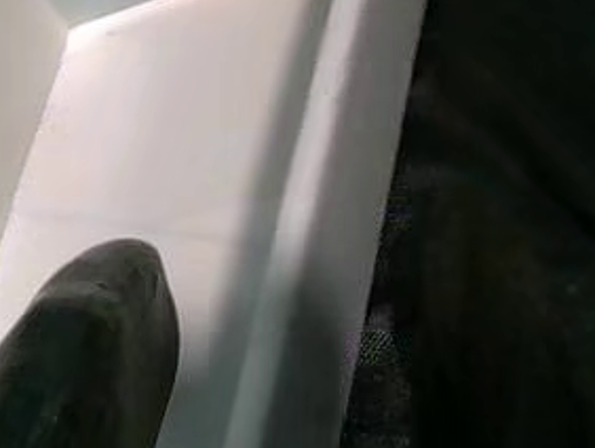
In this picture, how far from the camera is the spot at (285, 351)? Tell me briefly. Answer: 0.076 m or so.
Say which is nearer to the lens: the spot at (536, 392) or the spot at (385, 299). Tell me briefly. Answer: Closer: the spot at (536, 392)
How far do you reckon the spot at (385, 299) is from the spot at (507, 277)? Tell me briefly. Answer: Looks like 0.024 m.
